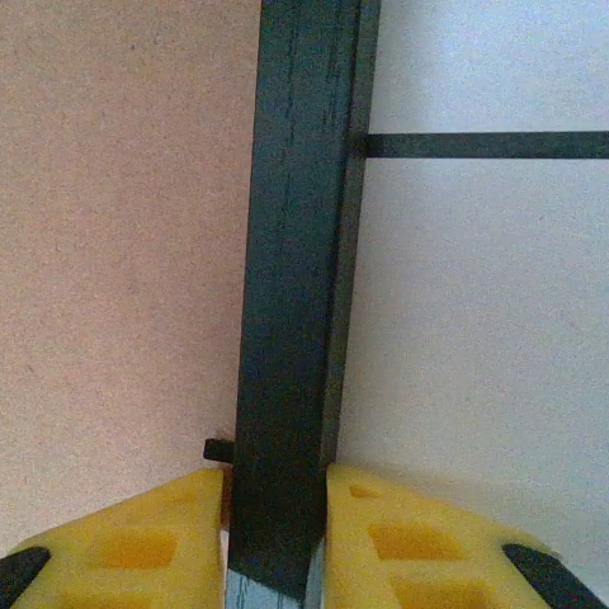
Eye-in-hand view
Report the horizontal and vertical correction that brings the gripper in line with the backing board at column 46, row 254.
=> Left by 51 millimeters and up by 33 millimeters
distance from camera to the backing board at column 46, row 254?
=> 114 millimeters
